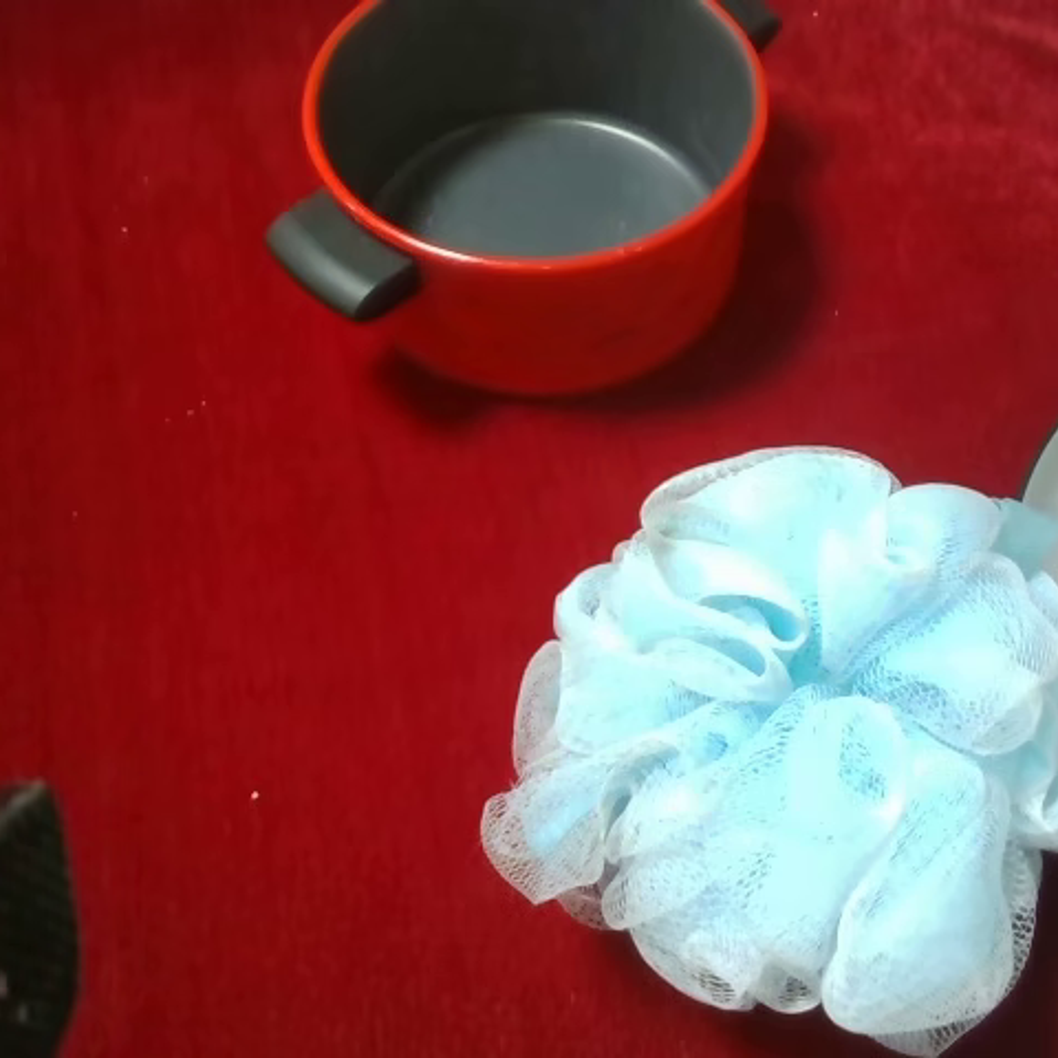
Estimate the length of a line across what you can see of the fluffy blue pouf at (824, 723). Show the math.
Actual size ≈ 12.3 cm
Endpoints: (737, 1009), (897, 487)
Apparent size = √((897 - 737)² + (1009 - 487)²) = 546 px
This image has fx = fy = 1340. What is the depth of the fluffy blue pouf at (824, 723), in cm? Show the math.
Distance = focal length · actual size / apparent size = 1340 · 12.3 / 546 = 30.2 cm
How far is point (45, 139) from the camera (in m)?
0.519
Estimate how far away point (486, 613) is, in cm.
40.9
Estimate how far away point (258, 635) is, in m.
0.406
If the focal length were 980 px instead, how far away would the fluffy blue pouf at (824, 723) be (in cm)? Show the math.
Distance = focal length · actual size / apparent size = 980 · 12.3 / 546 = 22.1 cm
